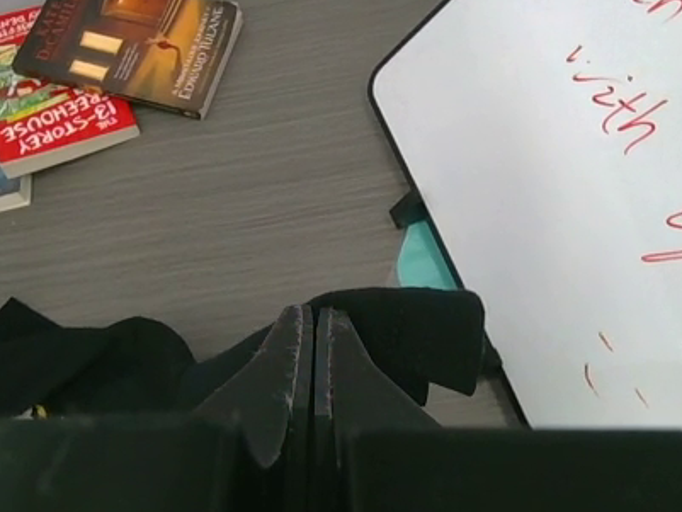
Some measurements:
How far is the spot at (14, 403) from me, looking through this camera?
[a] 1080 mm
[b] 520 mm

b

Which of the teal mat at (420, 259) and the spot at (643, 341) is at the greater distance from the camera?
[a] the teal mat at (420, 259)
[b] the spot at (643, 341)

a

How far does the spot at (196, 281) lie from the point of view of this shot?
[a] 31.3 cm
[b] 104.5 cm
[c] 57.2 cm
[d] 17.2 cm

c

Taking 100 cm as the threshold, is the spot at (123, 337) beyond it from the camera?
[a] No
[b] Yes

a

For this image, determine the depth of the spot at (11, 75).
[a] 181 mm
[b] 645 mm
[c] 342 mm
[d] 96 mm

b

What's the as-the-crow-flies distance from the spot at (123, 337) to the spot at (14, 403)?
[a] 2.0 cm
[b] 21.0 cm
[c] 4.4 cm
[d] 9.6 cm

d

